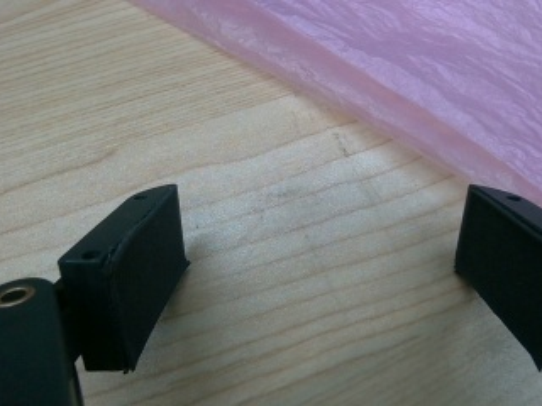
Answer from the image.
**Question:** does the pink sheet @ (476, 87) sit closer to the lens than the spot at pixel (512, 266) does
**Answer:** No

**Question:** From the camera's point of view, how much farther is the spot at pixel (520, 60) than the spot at pixel (349, 271)?
**Answer:** 33 mm

**Question:** Guess how far the spot at pixel (265, 224) is from the lens.
**Answer:** 107 mm

**Question:** Which is nearest the camera out of the spot at pixel (193, 357) and the spot at pixel (185, 98)?
**Answer:** The spot at pixel (193, 357)

**Question:** Is it more than 200 mm from the camera to the spot at pixel (432, 153)?
**Answer:** No

**Question:** how far is the pink sheet @ (476, 87) from the spot at pixel (520, 60) in real life
**Answer:** 25 mm

